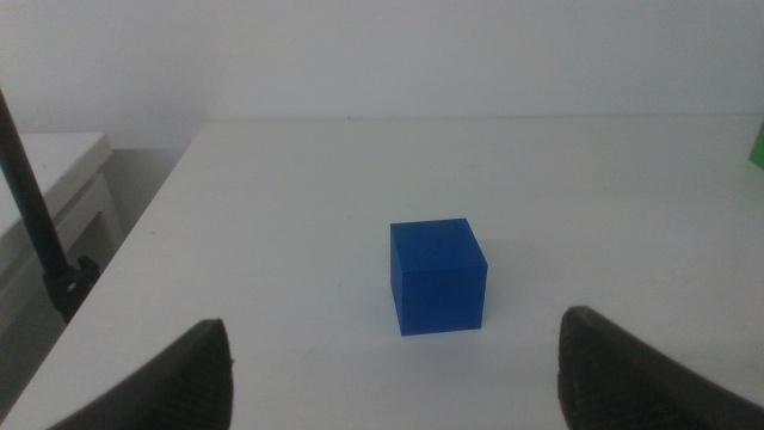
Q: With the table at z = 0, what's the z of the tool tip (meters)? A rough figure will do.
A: The tips are 0.15 m up.
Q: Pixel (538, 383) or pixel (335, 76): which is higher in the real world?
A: Pixel (335, 76) is higher.
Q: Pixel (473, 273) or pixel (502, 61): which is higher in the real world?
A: It's pixel (502, 61).
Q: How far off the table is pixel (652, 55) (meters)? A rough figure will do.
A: It's 0.07 m up.
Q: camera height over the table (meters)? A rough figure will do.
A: It's 0.24 m up.
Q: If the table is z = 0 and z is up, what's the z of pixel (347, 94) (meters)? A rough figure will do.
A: Its height is 0.04 m.
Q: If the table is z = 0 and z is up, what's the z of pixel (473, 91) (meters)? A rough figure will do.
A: Its height is 0.04 m.
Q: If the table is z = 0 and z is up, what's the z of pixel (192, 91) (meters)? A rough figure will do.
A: Its height is 0.04 m.
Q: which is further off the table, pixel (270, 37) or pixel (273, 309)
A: Pixel (270, 37) is higher.
